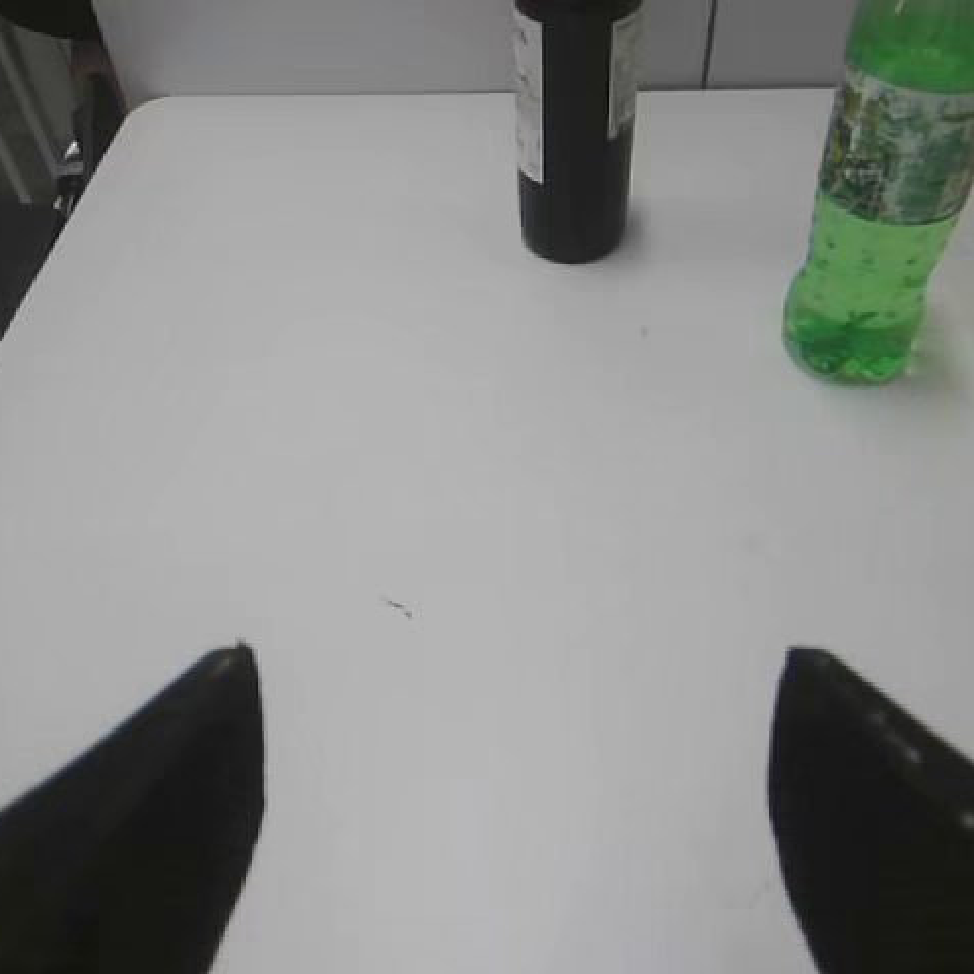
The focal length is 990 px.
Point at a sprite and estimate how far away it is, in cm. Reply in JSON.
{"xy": [885, 193], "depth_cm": 37.9}
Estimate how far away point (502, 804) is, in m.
0.328
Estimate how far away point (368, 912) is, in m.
0.305
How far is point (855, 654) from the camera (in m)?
0.366
